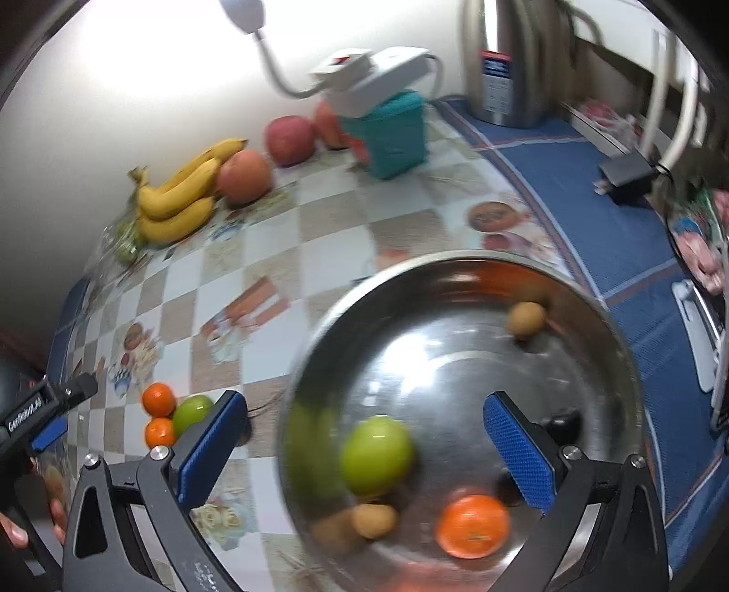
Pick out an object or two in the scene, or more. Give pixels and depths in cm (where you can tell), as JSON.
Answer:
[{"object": "steel bowl", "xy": [611, 328]}, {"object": "teal box", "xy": [387, 132], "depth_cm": 23.1}, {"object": "charger", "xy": [627, 178]}, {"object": "green apple", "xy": [376, 456], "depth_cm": 13.4}, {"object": "dark fruit", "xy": [563, 424], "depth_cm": 12.4}, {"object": "oranges", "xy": [158, 401], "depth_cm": 19.6}]

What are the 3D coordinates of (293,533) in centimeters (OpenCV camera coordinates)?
(-4.9, 15.7, 14.9)

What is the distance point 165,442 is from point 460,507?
0.761 feet

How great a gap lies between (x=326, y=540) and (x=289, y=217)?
297 mm

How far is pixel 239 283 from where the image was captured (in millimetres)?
263

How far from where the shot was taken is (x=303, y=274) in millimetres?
245

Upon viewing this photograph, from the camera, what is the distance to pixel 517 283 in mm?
171

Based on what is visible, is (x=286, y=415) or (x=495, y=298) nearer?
(x=286, y=415)

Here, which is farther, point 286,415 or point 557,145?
point 557,145

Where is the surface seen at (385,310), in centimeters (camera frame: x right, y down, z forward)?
(1.6, -0.2, 19.2)

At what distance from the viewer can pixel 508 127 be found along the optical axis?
0.29m

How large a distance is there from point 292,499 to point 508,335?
0.581 ft

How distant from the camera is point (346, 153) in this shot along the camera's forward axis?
330 millimetres

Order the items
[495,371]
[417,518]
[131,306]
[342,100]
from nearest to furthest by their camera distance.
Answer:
[417,518], [495,371], [342,100], [131,306]

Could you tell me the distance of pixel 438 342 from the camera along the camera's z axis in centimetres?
19.0

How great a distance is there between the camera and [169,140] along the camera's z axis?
1.068 ft

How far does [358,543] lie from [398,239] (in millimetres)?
236

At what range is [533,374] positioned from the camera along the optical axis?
6.38 inches
